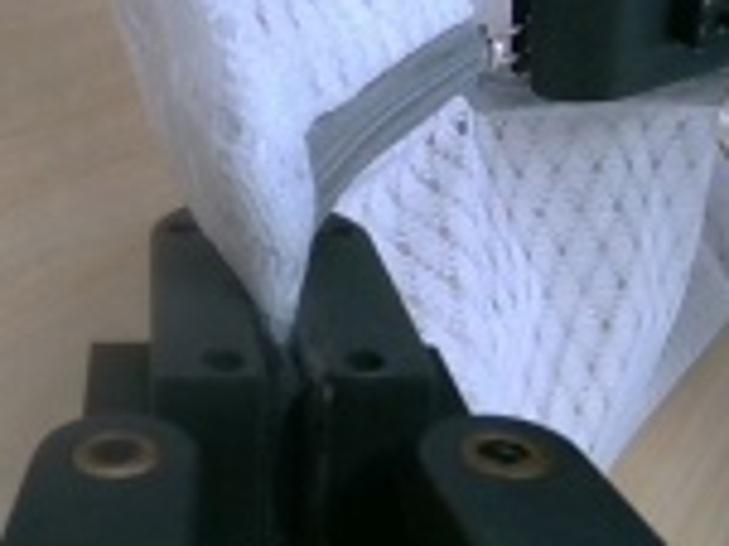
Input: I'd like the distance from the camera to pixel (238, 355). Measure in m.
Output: About 0.082 m from the camera.
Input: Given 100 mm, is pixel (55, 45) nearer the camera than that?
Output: No.
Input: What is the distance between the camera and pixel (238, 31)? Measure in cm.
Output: It's roughly 10.0 cm from the lens.
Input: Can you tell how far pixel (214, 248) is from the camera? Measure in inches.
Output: Maybe 3.9 in.
